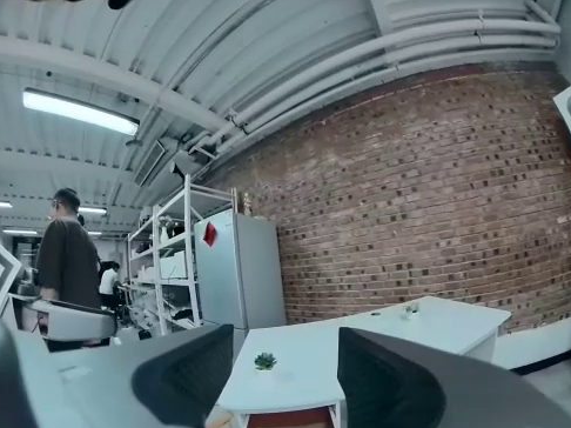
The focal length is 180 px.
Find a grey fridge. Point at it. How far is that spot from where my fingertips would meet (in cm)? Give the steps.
Where the fingertips would meet: at (273, 320), depth ≈ 10.7 cm
Grey fridge: at (240, 288), depth ≈ 110.0 cm
Forward = object depth - fingertip depth = 110.0 - 10.7 = 99.3 cm
Right of the fingertips ≈ -27.9 cm
Down from the fingertips ≈ 27.9 cm
Total distance = √(forward² + right² + down²) = √(99.3² + (-27.9)² + 27.9²) = 106.9 cm
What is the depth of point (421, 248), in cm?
98.6
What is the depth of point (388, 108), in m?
1.080
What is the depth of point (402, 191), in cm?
105.9
